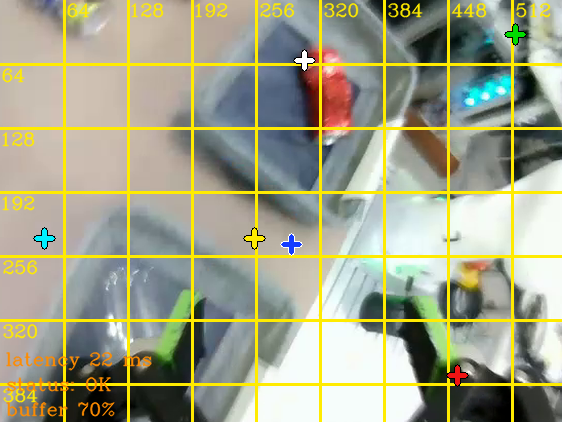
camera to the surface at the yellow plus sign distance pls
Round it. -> 0.45 meters
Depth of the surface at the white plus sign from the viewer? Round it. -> 0.49 meters
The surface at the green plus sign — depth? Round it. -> 1.23 meters
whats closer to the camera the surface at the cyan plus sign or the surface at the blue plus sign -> The surface at the cyan plus sign
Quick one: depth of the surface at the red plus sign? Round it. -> 0.09 meters
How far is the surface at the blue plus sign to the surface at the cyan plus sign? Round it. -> 0.30 meters
